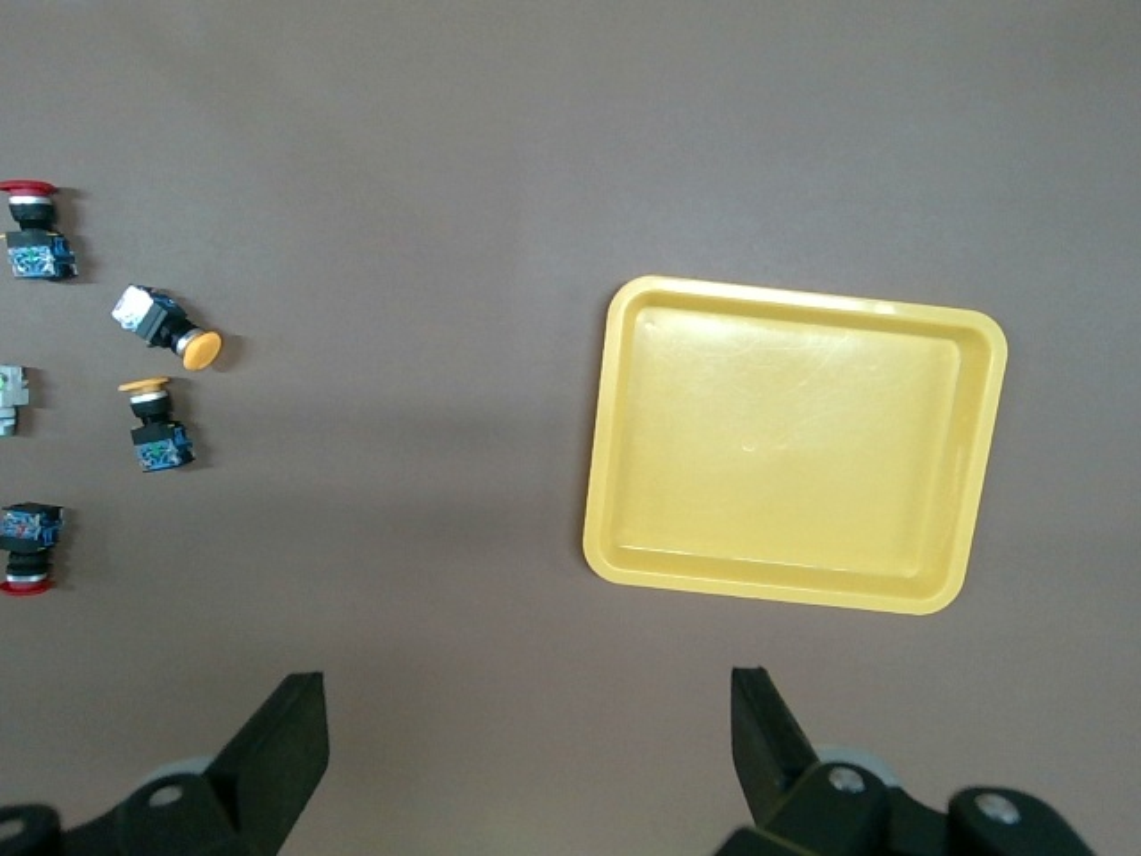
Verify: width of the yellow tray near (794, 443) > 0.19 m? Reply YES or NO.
YES
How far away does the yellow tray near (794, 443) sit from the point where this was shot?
24 in
